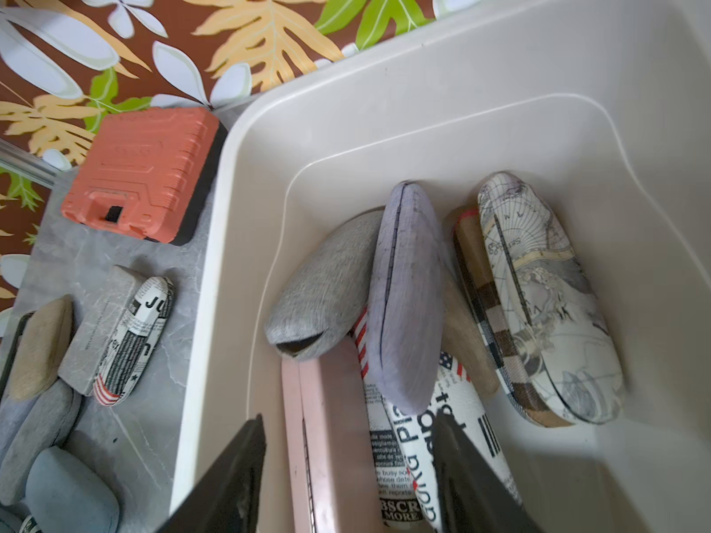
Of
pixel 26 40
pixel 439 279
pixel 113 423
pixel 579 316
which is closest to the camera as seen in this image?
pixel 579 316

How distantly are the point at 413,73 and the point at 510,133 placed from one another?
7.9 centimetres

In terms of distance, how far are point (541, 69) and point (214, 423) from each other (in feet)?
0.773

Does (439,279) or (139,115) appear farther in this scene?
(139,115)

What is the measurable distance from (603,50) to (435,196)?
0.129m

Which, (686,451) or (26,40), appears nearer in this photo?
(686,451)

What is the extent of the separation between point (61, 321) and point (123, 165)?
24.6cm

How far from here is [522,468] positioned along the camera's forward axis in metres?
0.230

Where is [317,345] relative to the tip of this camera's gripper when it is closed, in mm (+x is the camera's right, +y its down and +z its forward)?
(-15, -12, 61)

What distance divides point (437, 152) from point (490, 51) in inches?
2.59

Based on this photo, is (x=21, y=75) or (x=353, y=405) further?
(x=21, y=75)

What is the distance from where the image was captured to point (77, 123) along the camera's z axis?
0.545m

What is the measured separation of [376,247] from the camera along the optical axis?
0.668ft

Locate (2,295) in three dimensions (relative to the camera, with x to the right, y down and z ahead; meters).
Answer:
(-0.724, 0.056, 0.570)

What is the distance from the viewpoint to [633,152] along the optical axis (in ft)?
0.493

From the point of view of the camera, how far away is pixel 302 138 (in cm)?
19.9

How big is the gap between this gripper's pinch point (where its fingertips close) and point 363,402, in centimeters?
14.4

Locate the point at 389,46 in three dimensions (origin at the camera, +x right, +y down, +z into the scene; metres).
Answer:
(0.018, -0.109, 0.160)

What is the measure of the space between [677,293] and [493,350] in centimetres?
10.7

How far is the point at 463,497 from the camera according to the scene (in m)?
0.077

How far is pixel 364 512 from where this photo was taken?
0.194 m

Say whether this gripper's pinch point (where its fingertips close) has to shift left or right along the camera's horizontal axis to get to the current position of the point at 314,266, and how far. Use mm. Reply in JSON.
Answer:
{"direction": "left", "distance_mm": 22}

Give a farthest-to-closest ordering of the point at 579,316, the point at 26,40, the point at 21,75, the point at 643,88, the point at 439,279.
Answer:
the point at 21,75 → the point at 26,40 → the point at 439,279 → the point at 579,316 → the point at 643,88

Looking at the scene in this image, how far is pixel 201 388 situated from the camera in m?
0.139

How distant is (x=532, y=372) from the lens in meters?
0.166

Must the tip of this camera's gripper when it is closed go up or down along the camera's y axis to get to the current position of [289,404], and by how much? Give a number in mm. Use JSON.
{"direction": "down", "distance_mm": 29}

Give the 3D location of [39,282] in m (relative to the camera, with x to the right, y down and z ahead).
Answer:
(-0.601, 0.028, 0.532)
